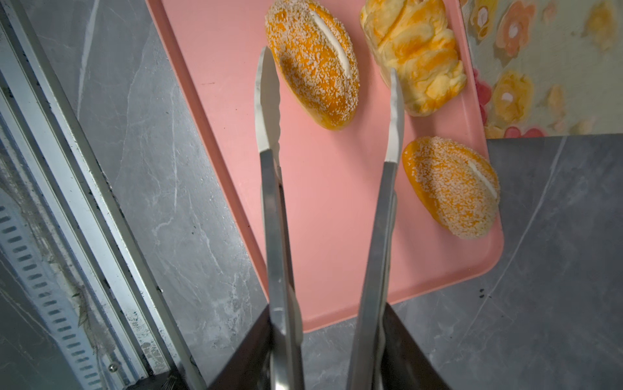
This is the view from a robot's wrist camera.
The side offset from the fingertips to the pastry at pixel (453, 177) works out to 11.1 centimetres right.
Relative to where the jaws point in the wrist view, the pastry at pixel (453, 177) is 1.0 centimetres up.
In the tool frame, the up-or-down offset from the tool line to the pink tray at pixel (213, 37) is 11.5 centimetres up.
